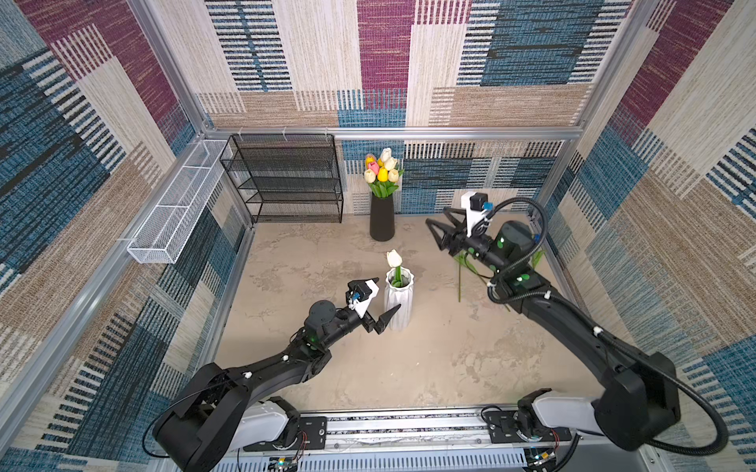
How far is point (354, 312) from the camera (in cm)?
70.6
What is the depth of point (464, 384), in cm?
82.7
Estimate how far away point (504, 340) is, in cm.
90.8
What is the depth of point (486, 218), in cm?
61.7
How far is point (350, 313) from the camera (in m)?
0.71
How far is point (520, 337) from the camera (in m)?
0.92
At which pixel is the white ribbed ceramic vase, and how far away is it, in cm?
(402, 296), 77.0 cm
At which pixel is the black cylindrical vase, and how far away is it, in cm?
(382, 211), 108.0 cm
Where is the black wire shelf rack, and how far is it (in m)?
(308, 188), 1.172 m
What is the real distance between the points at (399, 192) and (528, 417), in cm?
84.0
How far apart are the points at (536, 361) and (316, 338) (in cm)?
64.6
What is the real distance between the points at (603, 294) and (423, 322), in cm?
55.1
